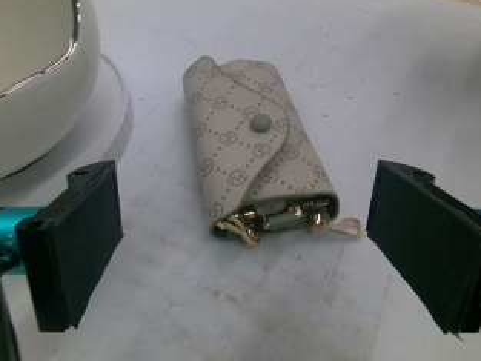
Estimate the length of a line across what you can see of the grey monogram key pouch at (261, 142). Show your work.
Real span ≈ 5.7 cm
Edges: (196, 158), (304, 132)
Span in pixels = √((304 - 196)² + (158 - 132)²) = 111 px
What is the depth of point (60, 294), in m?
0.070
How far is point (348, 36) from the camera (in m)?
0.271
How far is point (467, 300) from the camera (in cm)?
6.8
